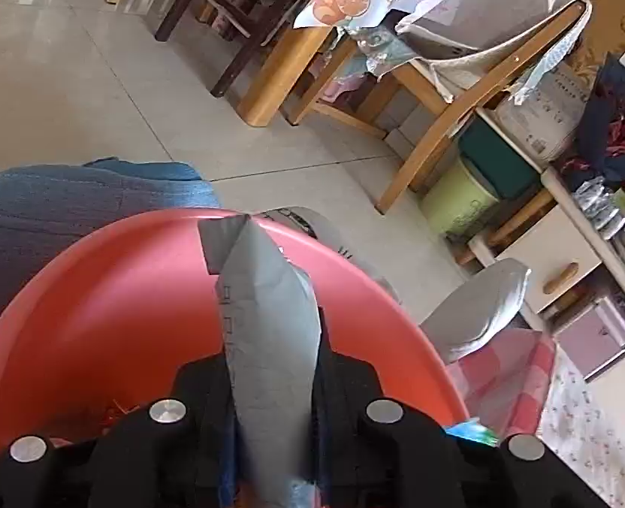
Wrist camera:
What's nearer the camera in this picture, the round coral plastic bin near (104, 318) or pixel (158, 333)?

round coral plastic bin near (104, 318)

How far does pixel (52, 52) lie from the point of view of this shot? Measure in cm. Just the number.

101.3

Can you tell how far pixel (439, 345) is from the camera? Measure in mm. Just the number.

402

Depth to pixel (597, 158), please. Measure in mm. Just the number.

1245

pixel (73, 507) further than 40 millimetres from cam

yep

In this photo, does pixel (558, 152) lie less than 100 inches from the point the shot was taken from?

yep

